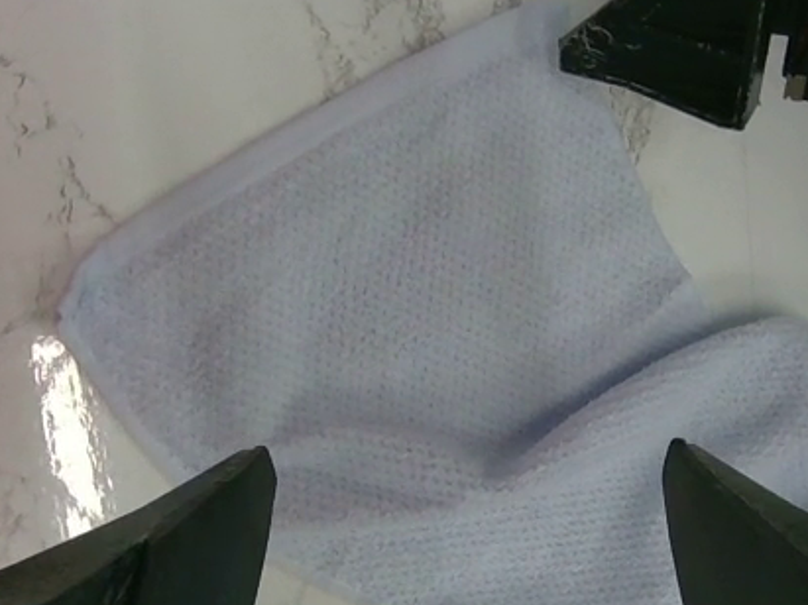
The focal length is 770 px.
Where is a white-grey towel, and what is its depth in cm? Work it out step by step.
Pixel: (425, 293)
Edge pixels: (285, 562), (664, 240)
Size in pixels = √((664 − 285)² + (562 − 240)²) = 497 px
Actual size ≈ 21.5 cm
Depth = focal length × actual size / size in pixels = 770 × 21.5 / 497 = 33.3 cm
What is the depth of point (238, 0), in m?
0.283
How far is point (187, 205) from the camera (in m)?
0.282
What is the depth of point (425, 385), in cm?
31.7
